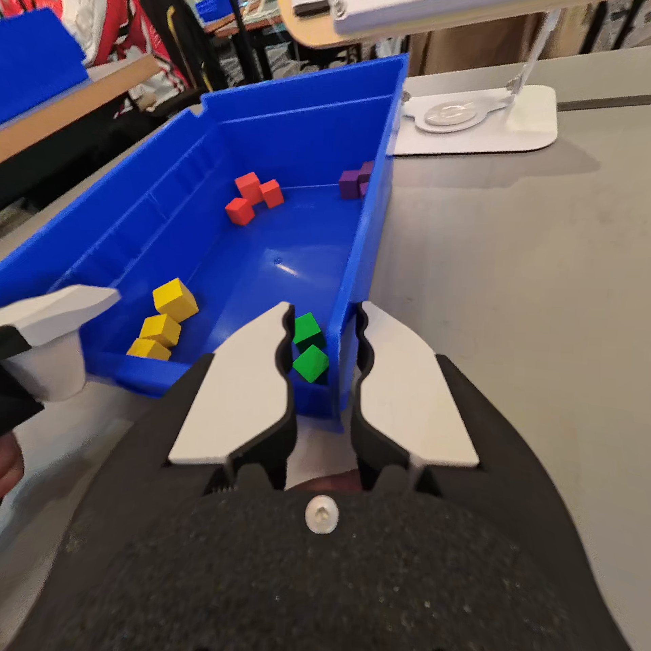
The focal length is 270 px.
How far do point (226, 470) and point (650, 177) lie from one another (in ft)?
1.24

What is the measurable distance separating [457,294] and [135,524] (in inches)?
8.44

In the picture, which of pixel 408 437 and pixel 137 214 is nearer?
pixel 408 437

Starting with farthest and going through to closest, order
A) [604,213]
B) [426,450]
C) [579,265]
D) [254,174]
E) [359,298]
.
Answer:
[254,174], [604,213], [579,265], [359,298], [426,450]

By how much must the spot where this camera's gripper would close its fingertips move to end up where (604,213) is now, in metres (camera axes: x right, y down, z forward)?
(0.226, -0.081, 0.077)

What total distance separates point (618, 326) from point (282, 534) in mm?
226

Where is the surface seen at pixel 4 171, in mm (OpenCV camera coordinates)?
(-561, -269, 477)

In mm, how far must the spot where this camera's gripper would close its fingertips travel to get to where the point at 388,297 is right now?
92

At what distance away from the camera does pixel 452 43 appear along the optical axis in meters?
1.22

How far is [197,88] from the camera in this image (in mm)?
1038

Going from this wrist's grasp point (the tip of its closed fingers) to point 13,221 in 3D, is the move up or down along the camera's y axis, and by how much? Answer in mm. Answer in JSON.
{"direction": "up", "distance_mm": 192}

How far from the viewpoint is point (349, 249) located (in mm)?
256

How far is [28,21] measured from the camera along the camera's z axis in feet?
1.62

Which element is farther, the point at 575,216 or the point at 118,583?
the point at 575,216

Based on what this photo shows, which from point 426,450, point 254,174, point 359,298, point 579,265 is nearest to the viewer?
point 426,450

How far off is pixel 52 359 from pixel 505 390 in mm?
260

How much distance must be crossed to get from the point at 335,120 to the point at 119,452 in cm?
31.3

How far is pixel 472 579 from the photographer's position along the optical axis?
0.04 m

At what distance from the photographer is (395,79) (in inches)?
9.16

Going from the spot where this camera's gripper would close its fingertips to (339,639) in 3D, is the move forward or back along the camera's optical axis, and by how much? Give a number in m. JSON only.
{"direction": "back", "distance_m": 0.107}

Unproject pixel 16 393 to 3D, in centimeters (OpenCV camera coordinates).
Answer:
(-16.1, 3.6, 14.2)

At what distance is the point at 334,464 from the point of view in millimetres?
158

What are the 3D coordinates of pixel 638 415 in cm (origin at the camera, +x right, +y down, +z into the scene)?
(16.1, 4.6, 14.1)

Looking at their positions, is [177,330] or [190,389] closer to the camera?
[190,389]

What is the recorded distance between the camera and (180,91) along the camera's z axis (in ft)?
3.49

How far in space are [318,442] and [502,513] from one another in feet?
0.41

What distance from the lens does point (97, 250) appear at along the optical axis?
0.667 feet
